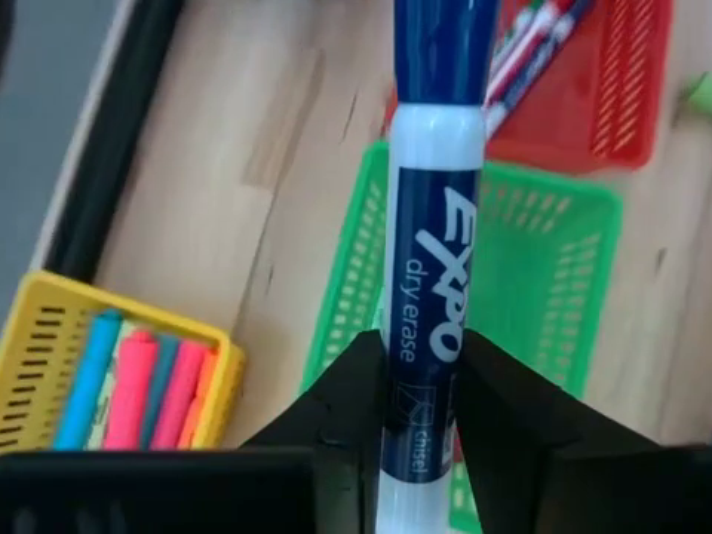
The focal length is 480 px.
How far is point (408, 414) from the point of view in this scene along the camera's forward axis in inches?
3.47

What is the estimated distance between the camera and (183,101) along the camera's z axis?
0.30m

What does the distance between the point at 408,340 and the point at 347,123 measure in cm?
22.1

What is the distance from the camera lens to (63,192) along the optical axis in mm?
299

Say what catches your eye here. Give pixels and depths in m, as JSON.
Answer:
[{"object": "yellow basket", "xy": [40, 370], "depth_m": 0.265}, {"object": "blue Expo marker", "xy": [429, 223], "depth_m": 0.080}]

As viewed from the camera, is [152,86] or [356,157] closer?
[356,157]

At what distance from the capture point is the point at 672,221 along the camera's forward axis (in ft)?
0.80

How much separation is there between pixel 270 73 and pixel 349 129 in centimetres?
6.3

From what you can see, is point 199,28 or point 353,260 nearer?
point 353,260

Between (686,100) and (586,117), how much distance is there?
5.1 centimetres

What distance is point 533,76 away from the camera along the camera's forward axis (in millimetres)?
256

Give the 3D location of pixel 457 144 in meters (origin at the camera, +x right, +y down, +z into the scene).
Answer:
(0.016, -0.020, 0.077)

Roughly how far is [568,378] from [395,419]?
0.14 meters

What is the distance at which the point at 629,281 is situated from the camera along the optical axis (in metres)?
0.24

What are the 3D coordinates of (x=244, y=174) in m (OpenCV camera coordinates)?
(-0.067, -0.056, 0.292)

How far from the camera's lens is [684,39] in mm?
253

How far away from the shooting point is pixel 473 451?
0.08 metres

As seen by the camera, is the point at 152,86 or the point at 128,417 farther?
the point at 152,86
